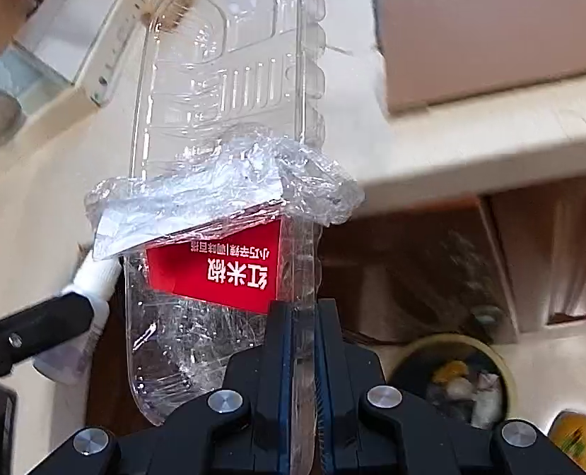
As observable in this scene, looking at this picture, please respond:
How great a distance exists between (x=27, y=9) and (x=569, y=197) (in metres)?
0.525

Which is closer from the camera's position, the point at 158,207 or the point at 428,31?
the point at 158,207

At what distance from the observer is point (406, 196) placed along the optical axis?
240 millimetres

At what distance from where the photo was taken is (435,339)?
2.190ft

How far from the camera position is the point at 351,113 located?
252 millimetres

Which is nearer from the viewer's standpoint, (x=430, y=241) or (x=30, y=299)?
(x=430, y=241)

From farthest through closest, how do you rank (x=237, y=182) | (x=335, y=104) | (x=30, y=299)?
(x=30, y=299), (x=335, y=104), (x=237, y=182)

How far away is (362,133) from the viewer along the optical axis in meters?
0.243

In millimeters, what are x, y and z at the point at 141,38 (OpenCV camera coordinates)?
(-185, -240, 471)

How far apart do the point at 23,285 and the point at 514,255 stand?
0.490m

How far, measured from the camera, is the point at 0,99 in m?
0.436

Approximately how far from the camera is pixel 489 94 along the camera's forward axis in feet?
0.677

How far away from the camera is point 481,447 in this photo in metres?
0.069

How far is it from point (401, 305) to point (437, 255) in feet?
0.610

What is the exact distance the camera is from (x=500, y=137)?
19.6cm

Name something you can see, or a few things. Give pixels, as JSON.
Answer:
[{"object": "clear plastic tray", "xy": [230, 121]}]

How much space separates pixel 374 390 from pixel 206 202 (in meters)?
0.066

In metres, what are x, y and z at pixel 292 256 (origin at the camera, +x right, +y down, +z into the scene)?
(0.000, 0.006, 0.129)
